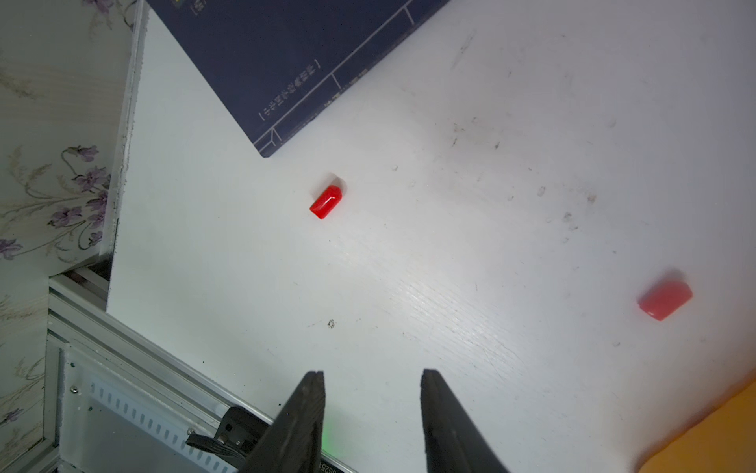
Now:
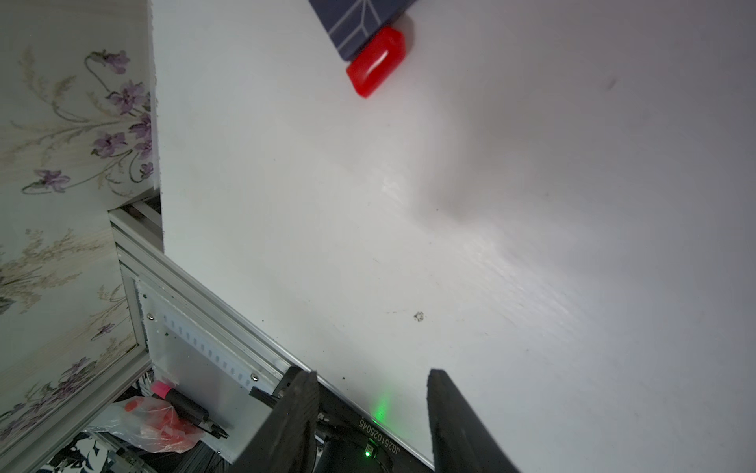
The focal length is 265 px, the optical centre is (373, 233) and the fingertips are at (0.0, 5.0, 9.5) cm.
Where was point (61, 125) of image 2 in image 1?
[27, 202]
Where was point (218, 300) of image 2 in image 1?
[159, 350]
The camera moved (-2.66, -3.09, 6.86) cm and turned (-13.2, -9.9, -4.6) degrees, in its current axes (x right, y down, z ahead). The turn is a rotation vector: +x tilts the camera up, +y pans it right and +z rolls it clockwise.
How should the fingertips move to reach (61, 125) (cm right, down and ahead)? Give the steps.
Match in image 1: (27, 202)
Lens distortion: small
With the camera's turn undone = (27, 202) rotated by (13.2, 9.9, 4.6) degrees = (119, 126)
Disparity in x = 119 − 61 = 58 px
Pixels from centre = 119 − 373 = -254 px
Depth = (focal length × move right − pixels from centre × move ahead) ÷ disparity = (265 × (-2.66) − (-254) × 6.86) ÷ 58 = (-704.9 − (-1742.44)) ÷ 58 = 1037.54 ÷ 58 = 17.9 cm
Right of the camera ≈ -21.2 cm
Down from the camera ≈ -6.8 cm
From the fingertips = (right, down, depth) − fingertips = (-21.2, -6.8, 17.9) − (0.0, 5.0, 9.5) = (-21.2, -11.8, 8.4) cm
Between the fingers? no
